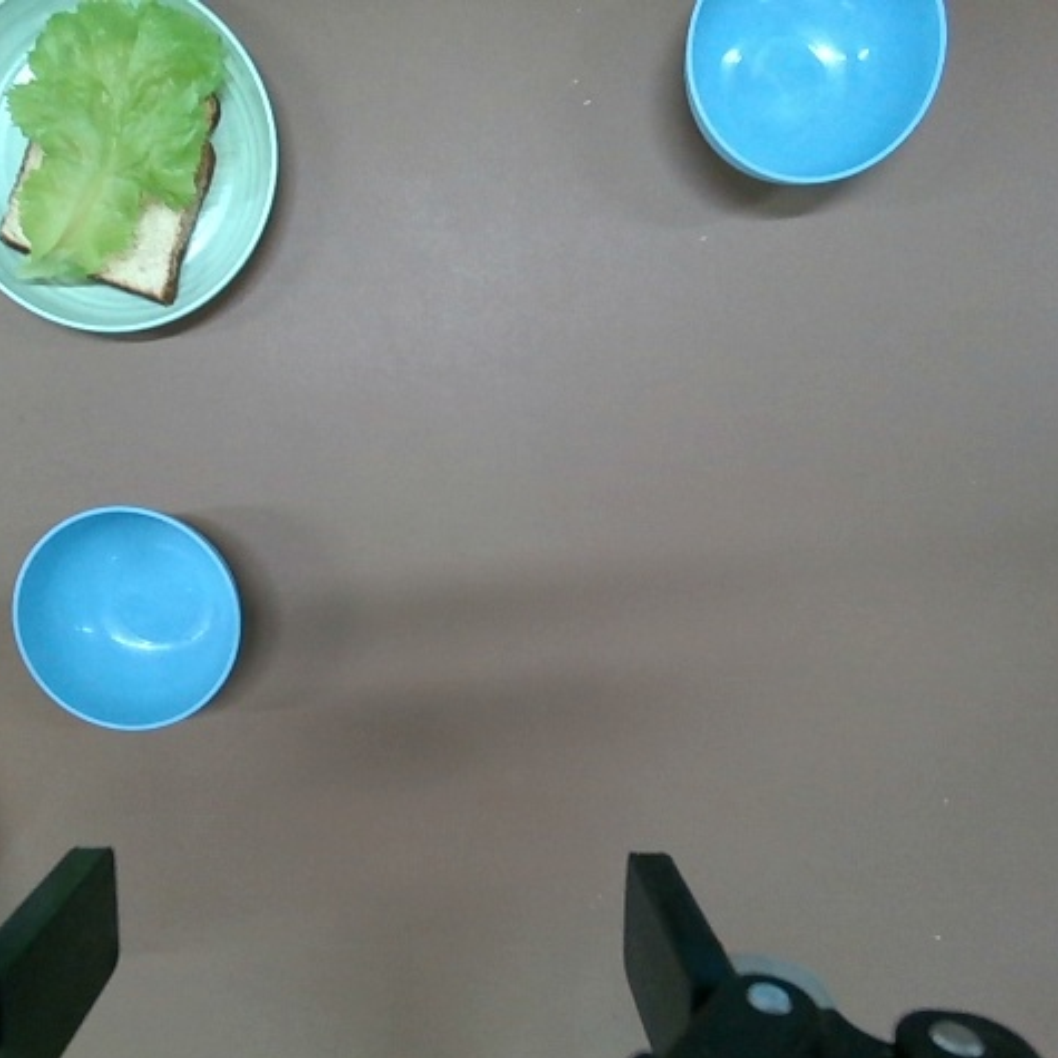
| distance camera to the dusty blue bowl (millimetres) | 545 |
| object width the dusty blue bowl (millimetres) | 133 |
